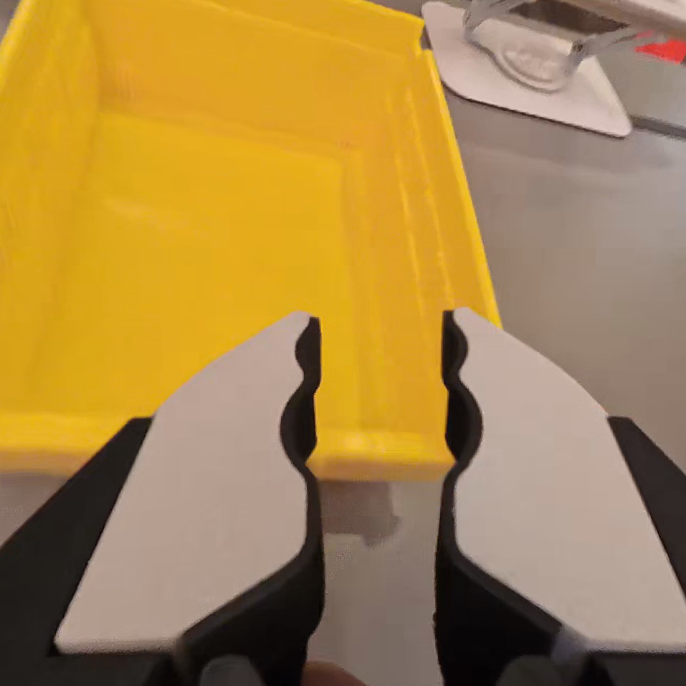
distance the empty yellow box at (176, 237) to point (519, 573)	0.326 meters
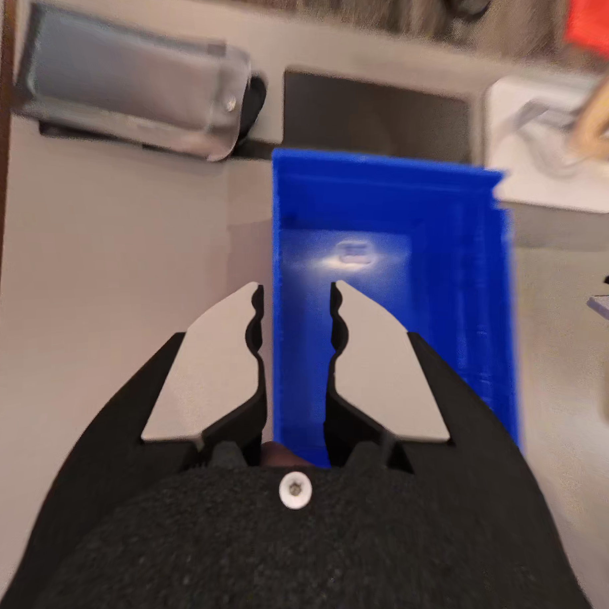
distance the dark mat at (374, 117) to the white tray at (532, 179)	0.236 meters
